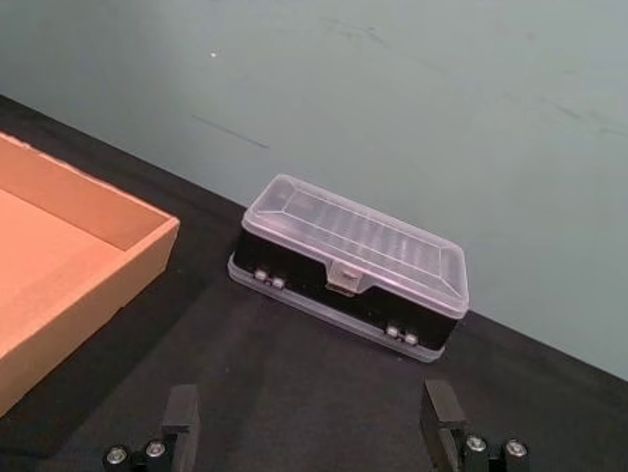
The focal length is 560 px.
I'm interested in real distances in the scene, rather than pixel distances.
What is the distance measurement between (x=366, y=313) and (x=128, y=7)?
56.4cm

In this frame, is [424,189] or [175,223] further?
[424,189]

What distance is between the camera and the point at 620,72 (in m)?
0.593

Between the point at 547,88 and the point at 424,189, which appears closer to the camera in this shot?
the point at 547,88

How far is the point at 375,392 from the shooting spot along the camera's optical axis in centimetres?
33.6

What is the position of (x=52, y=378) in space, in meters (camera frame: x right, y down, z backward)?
(-0.125, 0.068, -0.259)

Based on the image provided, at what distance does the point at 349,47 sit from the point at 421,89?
0.099 meters

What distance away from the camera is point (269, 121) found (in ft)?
2.365

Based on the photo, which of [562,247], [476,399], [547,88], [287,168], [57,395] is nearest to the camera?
[57,395]

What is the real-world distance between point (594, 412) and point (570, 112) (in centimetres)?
34.7

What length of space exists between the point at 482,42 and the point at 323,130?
0.211m

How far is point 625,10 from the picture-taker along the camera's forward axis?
56.9 cm

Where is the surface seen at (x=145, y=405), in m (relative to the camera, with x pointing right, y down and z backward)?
(-0.082, 0.082, -0.267)

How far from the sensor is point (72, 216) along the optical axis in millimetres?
359

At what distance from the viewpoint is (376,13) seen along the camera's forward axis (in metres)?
0.633

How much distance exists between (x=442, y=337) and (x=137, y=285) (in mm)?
196

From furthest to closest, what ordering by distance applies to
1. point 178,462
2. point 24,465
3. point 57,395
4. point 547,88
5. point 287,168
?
point 287,168, point 547,88, point 57,395, point 24,465, point 178,462

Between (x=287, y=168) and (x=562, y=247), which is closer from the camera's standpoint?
(x=562, y=247)

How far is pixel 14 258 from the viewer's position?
31.3 centimetres

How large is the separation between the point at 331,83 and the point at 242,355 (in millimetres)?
445

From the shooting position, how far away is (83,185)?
348mm

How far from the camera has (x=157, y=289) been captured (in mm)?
342

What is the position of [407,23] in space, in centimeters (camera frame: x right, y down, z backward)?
(10.6, -24.2, -62.8)
